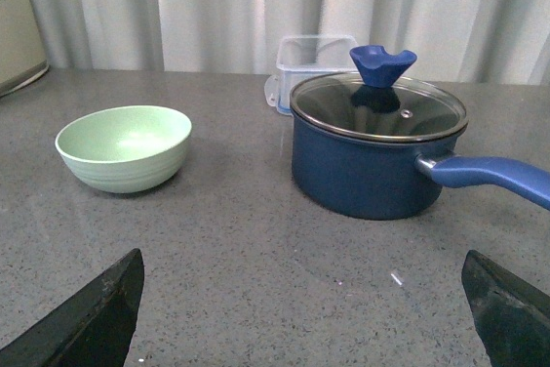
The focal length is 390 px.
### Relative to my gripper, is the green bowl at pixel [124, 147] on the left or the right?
I'm going with left.

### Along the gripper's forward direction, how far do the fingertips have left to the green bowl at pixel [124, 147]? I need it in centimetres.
Approx. 33.3 cm.

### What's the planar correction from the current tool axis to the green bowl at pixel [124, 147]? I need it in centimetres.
Shift 17.3 cm to the left and 13.3 cm down.

